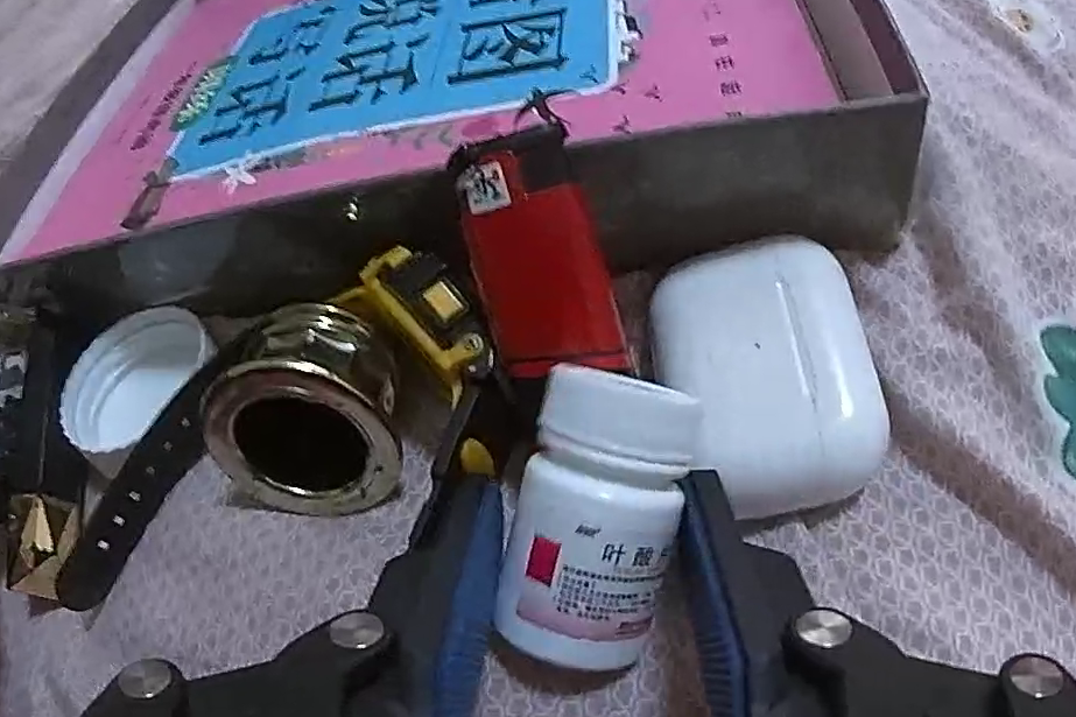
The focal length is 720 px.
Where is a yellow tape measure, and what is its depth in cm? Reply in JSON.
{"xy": [426, 310], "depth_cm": 13.4}
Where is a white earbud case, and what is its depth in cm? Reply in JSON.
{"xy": [764, 368], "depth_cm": 13.2}
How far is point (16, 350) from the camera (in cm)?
18.8
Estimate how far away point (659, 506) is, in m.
0.107
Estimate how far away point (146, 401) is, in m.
0.164
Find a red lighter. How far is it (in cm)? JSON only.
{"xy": [542, 264], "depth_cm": 12.6}
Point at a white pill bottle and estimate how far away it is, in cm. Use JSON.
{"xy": [600, 520], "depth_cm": 10.4}
